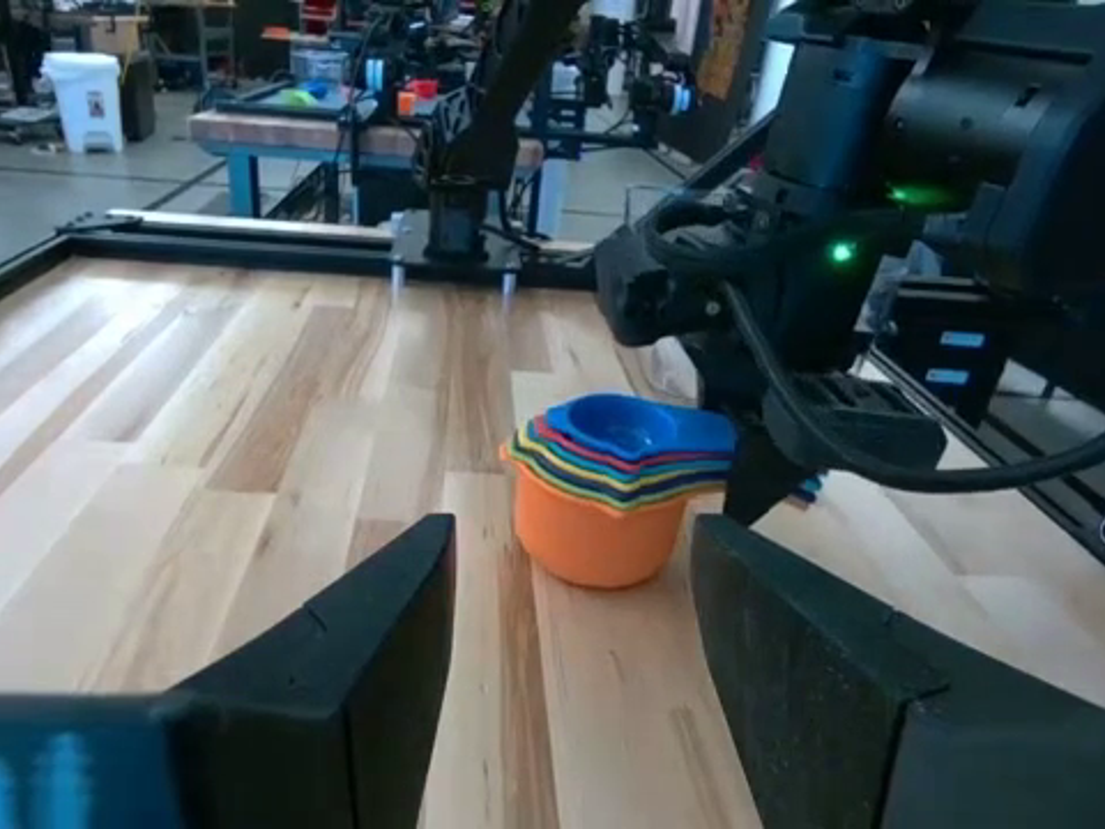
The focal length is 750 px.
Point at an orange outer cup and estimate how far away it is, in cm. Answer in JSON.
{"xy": [599, 549], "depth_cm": 34.0}
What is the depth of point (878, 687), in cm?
6.3
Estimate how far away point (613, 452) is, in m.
0.320
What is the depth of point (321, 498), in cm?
39.7
